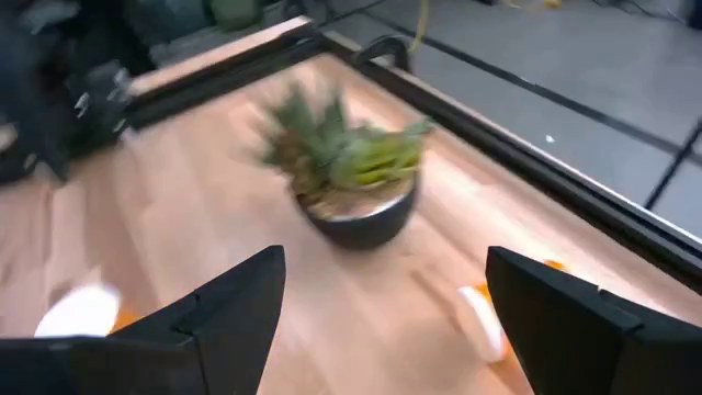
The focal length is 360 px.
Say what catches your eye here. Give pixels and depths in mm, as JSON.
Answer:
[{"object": "small green potted plant", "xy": [351, 175], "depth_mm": 251}]

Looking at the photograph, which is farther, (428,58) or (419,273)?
(428,58)

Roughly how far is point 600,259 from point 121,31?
107.2 centimetres

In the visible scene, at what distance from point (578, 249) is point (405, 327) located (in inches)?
5.62

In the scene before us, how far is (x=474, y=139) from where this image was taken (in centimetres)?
35.7

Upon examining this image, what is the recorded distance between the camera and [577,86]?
182.4cm

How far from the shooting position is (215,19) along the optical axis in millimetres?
3063

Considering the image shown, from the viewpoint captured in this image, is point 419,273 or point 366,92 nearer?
point 419,273

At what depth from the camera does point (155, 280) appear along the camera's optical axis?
12.03 inches

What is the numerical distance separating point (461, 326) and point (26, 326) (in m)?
0.351

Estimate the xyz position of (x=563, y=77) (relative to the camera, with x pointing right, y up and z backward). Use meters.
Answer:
(1.102, 0.644, -1.896)

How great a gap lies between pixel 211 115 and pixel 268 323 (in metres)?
0.456

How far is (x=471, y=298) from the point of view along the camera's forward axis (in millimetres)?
224

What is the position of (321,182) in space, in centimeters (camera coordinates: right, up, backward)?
(-2.6, 1.0, -25.7)

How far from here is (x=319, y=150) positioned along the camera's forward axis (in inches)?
9.81

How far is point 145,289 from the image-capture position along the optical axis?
30.1cm

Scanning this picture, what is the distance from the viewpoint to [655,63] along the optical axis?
1.852 metres
